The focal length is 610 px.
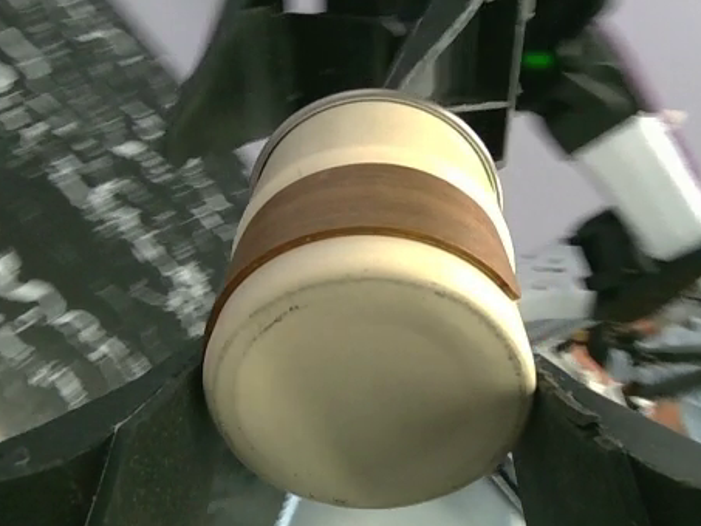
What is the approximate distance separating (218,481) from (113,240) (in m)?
0.240

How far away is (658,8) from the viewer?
0.654 metres

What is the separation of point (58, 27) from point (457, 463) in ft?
2.264

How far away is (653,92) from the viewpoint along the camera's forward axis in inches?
27.41

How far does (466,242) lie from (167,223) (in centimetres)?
57.0

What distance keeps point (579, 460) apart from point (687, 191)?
41.6 centimetres

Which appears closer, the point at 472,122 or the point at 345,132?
the point at 345,132

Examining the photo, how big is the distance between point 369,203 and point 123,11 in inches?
30.19

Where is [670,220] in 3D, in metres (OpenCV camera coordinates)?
(0.245, -0.033, 0.451)

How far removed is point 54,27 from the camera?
0.646 meters

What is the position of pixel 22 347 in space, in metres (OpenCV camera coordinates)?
(-0.241, 0.062, 0.450)

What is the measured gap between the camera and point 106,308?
0.525m

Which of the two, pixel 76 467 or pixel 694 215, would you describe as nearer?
pixel 76 467

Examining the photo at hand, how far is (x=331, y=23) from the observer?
0.832 feet

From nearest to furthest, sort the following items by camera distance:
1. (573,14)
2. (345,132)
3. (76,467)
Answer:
(76,467) → (345,132) → (573,14)

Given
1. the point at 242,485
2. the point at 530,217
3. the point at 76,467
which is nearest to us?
the point at 76,467

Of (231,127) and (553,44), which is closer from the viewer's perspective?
(231,127)

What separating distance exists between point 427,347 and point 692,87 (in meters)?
0.730

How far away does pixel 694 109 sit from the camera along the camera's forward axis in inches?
27.36

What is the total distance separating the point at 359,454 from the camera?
117mm

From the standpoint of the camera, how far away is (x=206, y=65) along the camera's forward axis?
0.227m

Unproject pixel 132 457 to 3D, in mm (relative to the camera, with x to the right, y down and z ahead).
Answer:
(-29, 26, 81)

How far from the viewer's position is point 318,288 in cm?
10.0
